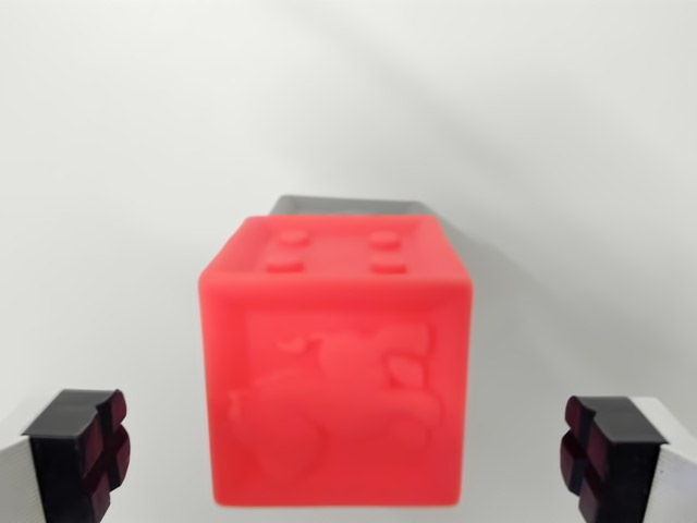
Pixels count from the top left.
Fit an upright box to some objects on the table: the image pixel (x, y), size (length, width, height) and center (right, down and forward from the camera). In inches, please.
- red toy block: [335, 347]; [2.1, 2.0, 4.2]; [-0.1, 0.5, 6.4] in

